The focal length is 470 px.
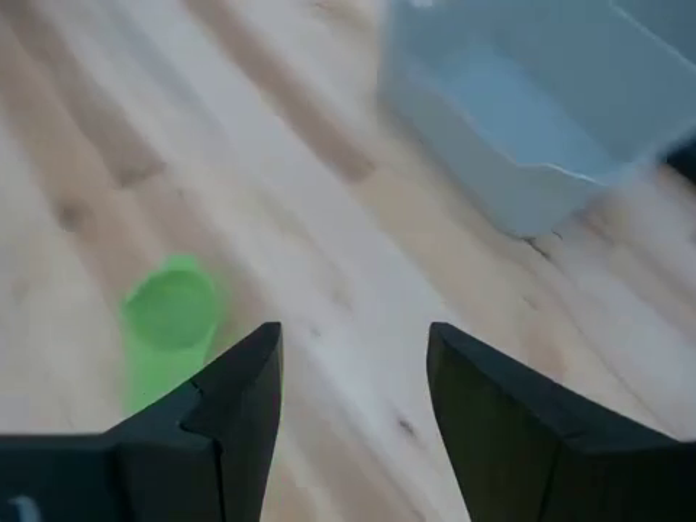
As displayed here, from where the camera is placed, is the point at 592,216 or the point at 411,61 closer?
the point at 411,61

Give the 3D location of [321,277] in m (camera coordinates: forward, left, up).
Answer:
(0.304, 0.018, -0.011)

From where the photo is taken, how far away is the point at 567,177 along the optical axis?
0.872 ft

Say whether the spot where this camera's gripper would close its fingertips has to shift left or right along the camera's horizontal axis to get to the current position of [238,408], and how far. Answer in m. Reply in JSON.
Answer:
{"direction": "left", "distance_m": 0.019}

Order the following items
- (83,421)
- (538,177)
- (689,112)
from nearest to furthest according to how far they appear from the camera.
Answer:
1. (83,421)
2. (538,177)
3. (689,112)

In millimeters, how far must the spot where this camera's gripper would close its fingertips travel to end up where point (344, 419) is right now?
170

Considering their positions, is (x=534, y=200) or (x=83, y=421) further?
(x=534, y=200)

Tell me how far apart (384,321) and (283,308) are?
6.4cm

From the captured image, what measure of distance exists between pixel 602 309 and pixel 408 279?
129mm

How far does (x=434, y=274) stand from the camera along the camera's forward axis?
31.5 cm

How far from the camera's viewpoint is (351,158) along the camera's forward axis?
13.83 inches

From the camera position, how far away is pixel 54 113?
0.335 metres

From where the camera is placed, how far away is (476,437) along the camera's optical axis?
0.083 meters

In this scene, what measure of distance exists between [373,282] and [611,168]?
0.210 metres

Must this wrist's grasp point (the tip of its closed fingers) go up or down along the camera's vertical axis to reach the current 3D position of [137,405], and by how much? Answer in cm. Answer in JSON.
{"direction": "down", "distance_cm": 5.5}

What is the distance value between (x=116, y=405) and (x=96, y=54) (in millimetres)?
283

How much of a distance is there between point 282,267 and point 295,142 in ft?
0.342

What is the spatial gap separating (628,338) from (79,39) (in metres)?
0.466

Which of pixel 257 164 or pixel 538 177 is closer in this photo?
pixel 538 177

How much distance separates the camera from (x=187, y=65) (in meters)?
0.373

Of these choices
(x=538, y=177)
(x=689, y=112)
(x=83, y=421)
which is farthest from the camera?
(x=689, y=112)

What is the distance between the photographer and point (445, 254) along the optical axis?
0.324m

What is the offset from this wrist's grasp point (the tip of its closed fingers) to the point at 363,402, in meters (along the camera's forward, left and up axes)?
(0.161, -0.005, -0.062)

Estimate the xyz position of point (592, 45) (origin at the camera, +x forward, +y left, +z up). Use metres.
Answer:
(0.352, -0.176, 0.156)

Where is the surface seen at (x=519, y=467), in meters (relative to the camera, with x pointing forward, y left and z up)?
(0.069, -0.025, -0.030)

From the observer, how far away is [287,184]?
0.333 m

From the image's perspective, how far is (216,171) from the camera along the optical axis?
331mm
